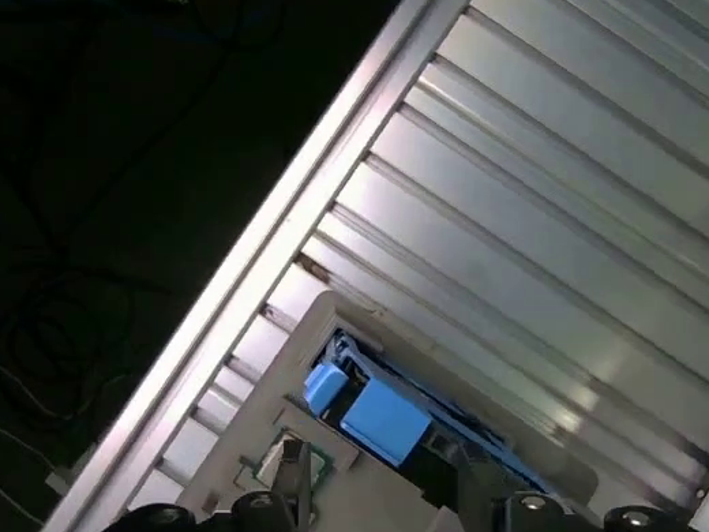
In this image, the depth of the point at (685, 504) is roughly 14.0 inches.
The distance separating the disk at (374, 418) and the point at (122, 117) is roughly 45.6 inches.
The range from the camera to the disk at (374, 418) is 7.5 inches.
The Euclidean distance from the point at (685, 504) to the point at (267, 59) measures 43.3 inches.
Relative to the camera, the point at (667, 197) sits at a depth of 14.1 inches.
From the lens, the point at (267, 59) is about 46.2 inches away.
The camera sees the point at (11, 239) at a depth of 45.5 inches.
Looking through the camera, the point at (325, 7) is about 46.4 inches away.
